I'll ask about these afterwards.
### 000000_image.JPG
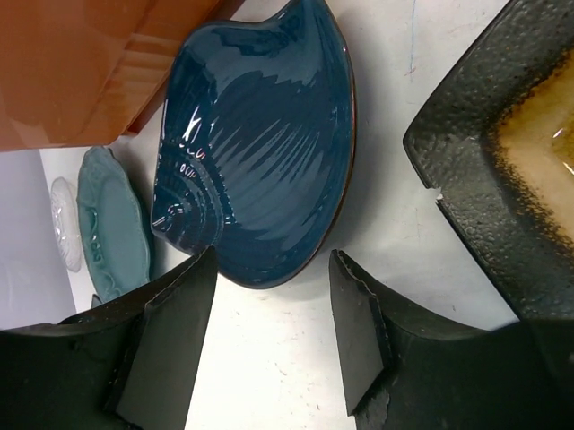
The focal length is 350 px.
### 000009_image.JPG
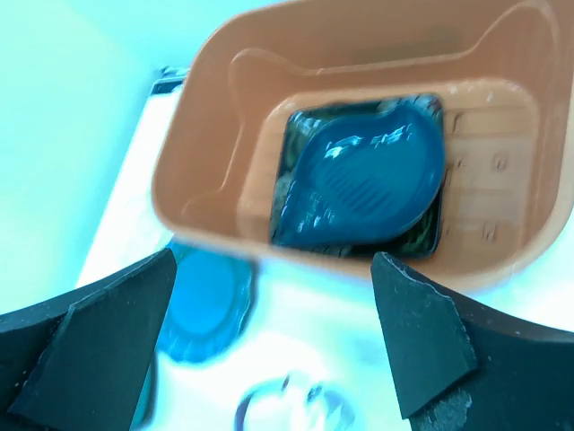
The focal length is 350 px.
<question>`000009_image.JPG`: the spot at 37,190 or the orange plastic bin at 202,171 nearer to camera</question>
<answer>the orange plastic bin at 202,171</answer>
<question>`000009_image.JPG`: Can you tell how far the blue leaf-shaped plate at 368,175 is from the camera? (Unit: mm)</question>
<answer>378 millimetres</answer>
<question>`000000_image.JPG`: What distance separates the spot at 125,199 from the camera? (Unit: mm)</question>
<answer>378 millimetres</answer>
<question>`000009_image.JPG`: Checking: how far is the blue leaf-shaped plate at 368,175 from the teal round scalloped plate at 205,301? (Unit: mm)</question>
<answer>297 millimetres</answer>
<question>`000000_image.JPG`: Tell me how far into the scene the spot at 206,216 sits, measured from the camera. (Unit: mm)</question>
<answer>254 millimetres</answer>
